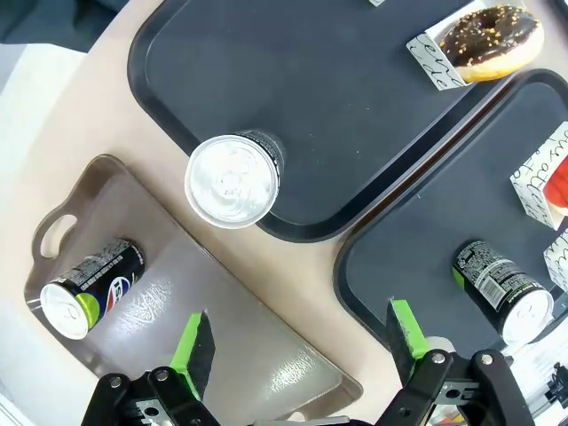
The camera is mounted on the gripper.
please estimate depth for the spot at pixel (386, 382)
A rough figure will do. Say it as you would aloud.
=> Fourteen inches
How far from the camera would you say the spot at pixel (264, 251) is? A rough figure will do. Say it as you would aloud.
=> Twelve inches
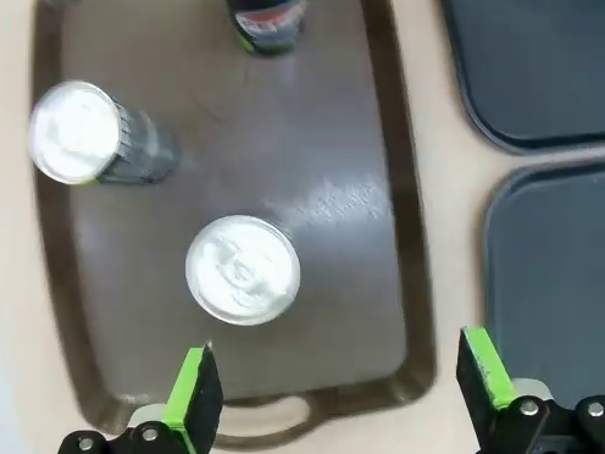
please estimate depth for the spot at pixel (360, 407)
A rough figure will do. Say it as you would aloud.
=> Thirteen inches
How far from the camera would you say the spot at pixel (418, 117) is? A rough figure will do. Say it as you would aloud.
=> Thirteen inches
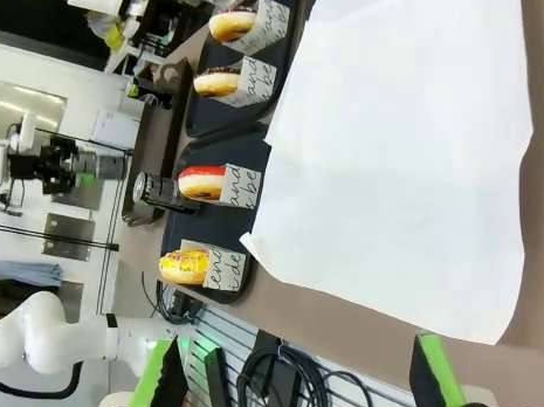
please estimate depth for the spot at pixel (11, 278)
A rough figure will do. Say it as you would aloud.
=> One hundred thirty inches
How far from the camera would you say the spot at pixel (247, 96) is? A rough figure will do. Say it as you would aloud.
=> Twenty-three inches
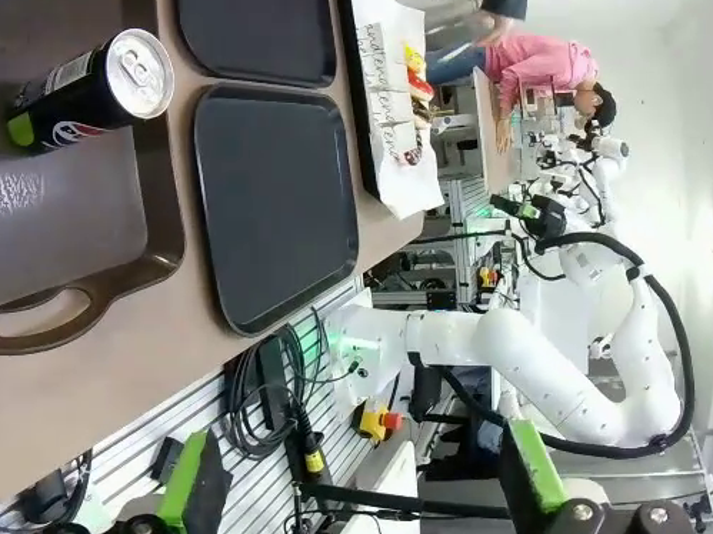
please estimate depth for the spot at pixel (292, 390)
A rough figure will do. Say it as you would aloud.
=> Thirty-five inches
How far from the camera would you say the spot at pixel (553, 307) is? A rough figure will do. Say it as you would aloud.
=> One hundred eleven inches
